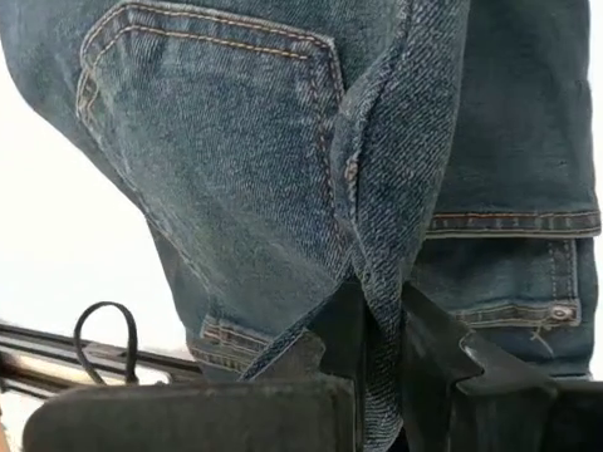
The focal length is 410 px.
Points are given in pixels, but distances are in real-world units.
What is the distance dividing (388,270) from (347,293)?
1.1cm

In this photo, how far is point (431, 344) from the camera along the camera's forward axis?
0.222ft

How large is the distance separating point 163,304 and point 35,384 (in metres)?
0.24

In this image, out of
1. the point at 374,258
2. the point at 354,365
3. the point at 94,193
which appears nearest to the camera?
the point at 354,365

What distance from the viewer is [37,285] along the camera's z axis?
0.42 metres

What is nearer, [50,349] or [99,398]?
[99,398]

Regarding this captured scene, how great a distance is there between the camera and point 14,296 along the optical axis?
1.483 ft

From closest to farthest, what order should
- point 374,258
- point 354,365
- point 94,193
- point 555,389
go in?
1. point 555,389
2. point 354,365
3. point 374,258
4. point 94,193

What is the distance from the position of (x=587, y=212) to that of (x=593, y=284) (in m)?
0.03

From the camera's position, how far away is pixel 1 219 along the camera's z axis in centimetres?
42.0

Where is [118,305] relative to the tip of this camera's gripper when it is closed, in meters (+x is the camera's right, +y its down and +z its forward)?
(-0.171, 0.046, 0.242)

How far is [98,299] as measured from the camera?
37.0cm

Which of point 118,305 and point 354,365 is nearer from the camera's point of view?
point 354,365

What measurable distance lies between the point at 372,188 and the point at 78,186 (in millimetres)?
313

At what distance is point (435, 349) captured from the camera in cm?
6.6

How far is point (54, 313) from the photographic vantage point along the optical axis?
0.42m

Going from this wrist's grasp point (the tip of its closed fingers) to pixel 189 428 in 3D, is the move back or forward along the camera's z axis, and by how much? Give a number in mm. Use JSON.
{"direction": "back", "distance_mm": 71}

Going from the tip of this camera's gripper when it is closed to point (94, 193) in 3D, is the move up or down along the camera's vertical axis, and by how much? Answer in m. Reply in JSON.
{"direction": "up", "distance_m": 0.045}

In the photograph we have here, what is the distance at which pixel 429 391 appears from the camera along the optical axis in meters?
0.07

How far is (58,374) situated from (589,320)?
0.46 m

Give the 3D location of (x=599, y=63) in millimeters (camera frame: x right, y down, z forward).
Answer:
(113, -62, 144)

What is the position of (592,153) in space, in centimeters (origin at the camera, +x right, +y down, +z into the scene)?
(11.6, -2.9, 15.1)

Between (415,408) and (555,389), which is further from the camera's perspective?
(415,408)

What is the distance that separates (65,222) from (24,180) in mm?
59

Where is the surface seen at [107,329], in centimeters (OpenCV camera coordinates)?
(-17.0, 9.2, 37.3)

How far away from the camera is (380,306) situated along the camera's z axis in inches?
3.69

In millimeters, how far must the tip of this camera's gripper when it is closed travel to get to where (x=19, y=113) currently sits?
367
